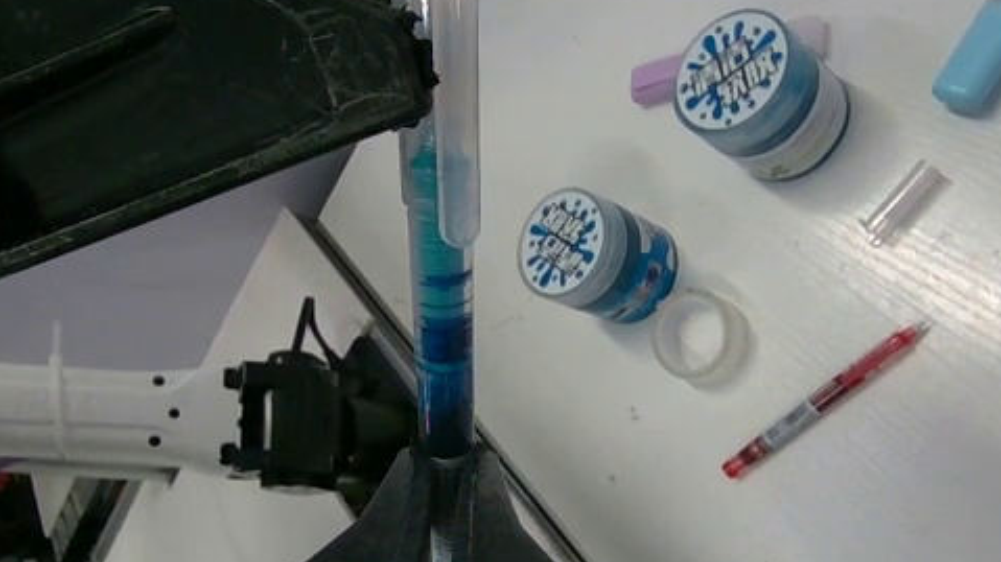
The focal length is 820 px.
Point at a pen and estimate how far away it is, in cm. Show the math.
Location: (897, 343)
Edge pixels: (727, 475), (923, 322)
Span in pixels = √((923 - 727)² + (475 - 322)²) = 249 px
Actual span ≈ 12.0 cm
Distance from the camera = focal length × actual span / span in pixels = 820 × 12.0 / 249 = 39.5 cm
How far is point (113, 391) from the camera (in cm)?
47.1
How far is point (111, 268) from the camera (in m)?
0.74
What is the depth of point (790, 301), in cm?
42.8
